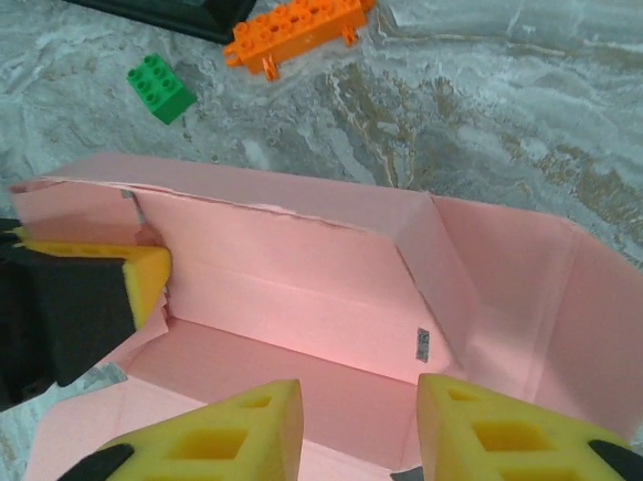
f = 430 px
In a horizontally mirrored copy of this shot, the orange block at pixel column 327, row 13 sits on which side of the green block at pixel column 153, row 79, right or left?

left

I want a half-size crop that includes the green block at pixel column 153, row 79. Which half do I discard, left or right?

right

